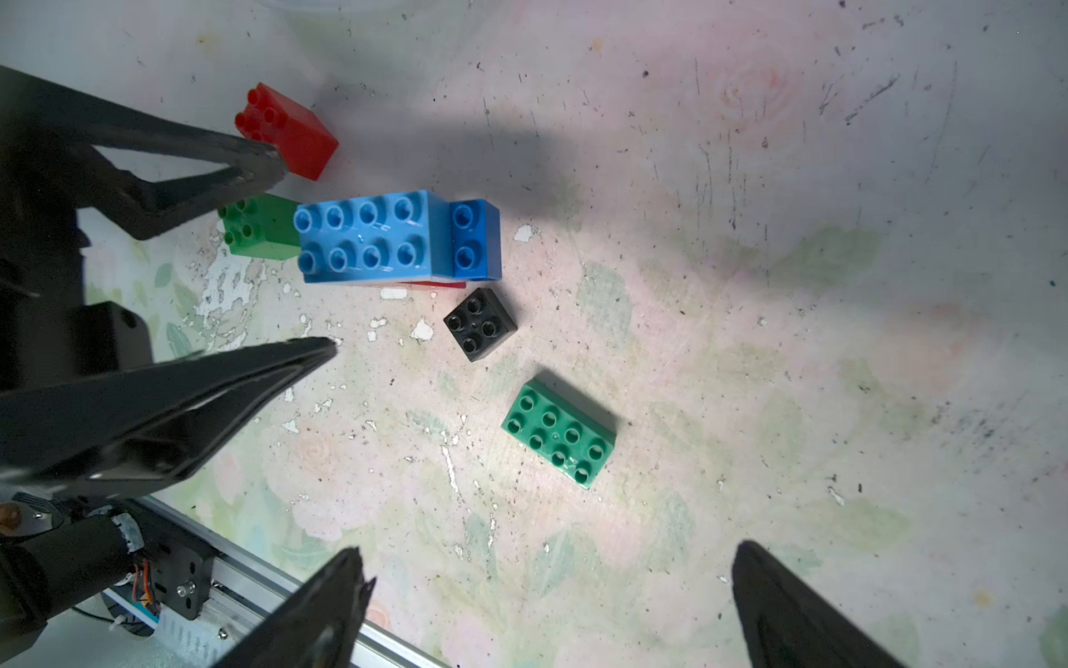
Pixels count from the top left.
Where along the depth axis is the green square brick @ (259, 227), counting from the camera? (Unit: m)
Approximately 0.245 meters.
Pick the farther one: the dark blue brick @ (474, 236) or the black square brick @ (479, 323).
The black square brick.
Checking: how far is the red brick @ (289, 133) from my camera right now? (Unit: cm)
Approximately 23.8 centimeters.
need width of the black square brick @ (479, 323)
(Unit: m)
Approximately 0.036 meters.
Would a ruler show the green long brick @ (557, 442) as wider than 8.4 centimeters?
Nope.
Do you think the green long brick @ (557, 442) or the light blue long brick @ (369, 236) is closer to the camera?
The light blue long brick.
